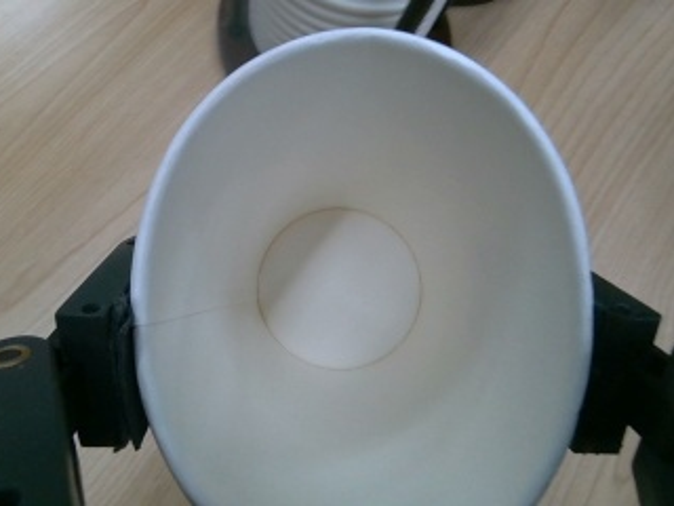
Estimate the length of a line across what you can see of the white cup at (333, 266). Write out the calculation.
Real size ≈ 7.0 cm
Edges: (133, 266), (588, 266)
Apparent size = 588 - 133 = 455 px
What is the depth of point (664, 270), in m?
0.20
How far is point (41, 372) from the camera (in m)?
0.06
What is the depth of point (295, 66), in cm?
7.5
